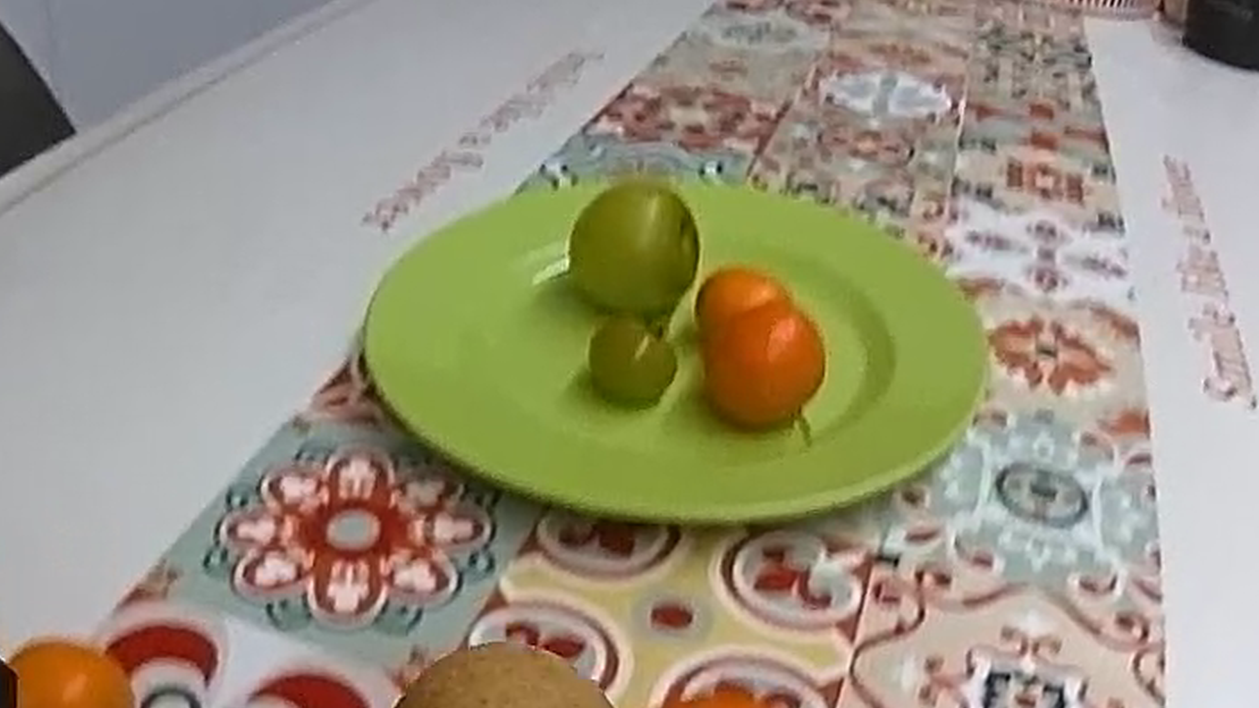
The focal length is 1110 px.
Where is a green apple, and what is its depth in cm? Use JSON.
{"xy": [635, 242], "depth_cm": 38.3}
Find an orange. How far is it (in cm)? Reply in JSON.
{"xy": [68, 692], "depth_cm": 24.8}
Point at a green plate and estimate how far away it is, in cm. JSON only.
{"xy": [476, 338], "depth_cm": 39.8}
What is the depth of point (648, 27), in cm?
73.4
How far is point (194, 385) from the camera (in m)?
0.397
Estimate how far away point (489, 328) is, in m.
0.404
